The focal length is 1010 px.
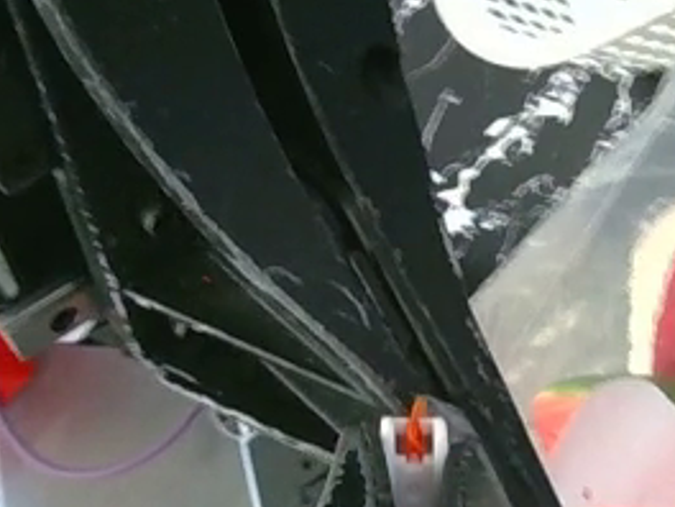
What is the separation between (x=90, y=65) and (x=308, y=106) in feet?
0.103

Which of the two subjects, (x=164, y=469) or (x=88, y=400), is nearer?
(x=164, y=469)

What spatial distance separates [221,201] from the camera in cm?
13.9

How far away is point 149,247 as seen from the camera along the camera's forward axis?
0.169 m

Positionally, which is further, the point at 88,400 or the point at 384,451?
the point at 88,400

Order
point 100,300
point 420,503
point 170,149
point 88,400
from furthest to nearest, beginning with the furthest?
point 88,400 → point 100,300 → point 170,149 → point 420,503

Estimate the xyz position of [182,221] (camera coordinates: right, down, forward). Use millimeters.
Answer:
(-25, -5, 170)

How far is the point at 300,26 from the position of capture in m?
0.140

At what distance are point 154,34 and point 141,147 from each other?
0.014 meters

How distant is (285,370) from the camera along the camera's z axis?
0.177 metres

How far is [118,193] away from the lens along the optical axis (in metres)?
0.158

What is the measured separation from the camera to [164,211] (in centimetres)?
16.5

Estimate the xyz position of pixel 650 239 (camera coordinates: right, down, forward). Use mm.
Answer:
(85, -4, 267)

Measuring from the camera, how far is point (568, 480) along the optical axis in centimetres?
18.4

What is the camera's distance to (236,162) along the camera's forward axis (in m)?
0.140

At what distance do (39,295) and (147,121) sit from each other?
0.204 ft

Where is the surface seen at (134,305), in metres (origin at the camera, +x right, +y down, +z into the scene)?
(-0.035, 0.009, 0.178)

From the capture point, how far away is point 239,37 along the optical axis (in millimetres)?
145

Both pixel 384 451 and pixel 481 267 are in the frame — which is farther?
pixel 481 267

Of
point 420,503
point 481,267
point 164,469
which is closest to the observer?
point 420,503

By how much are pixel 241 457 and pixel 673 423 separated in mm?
468

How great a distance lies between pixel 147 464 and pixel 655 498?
57.9cm

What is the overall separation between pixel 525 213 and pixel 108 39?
0.385 m
